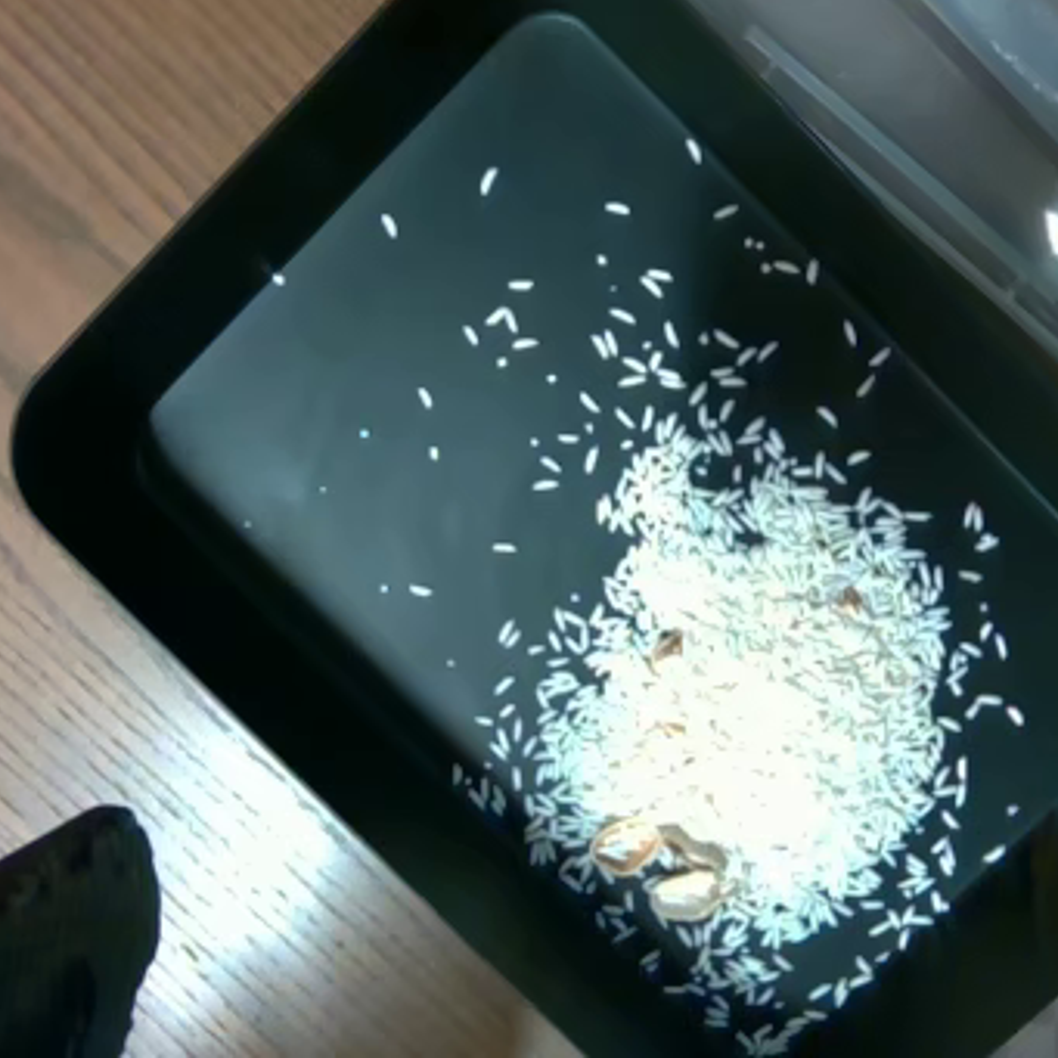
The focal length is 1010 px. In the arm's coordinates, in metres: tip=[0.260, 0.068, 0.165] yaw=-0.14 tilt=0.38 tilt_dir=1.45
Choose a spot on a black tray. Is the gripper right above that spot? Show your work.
Black tray: pixel (193, 485)
Spot straight below the gripper: (591, 581)
Offset right in the picture ≈ -0.108 m
Offset up in the picture ≈ 0.024 m
Picture right, in the arm's axes = (cos(yaw), sin(yaw)) = (cos(-0.14), sin(-0.14)) = (0.990, -0.140)
Picture up, in the arm's axes = (-sin(yaw), cos(yaw)) = (0.140, 0.990)
Move = offset right × picture right + offset up × picture up = -0.108 × (0.990, -0.140) + 0.024 × (0.140, 0.990) = (-0.104, 0.039) m
New position = tip + move = (0.260, 0.068) + (-0.104, 0.039) = (0.156, 0.107) m
Distance to move = √((-0.104)² + 0.039²) = 0.111 m
Lined up (within 0.02 m)? 0.111 ≥ 0.02, so no
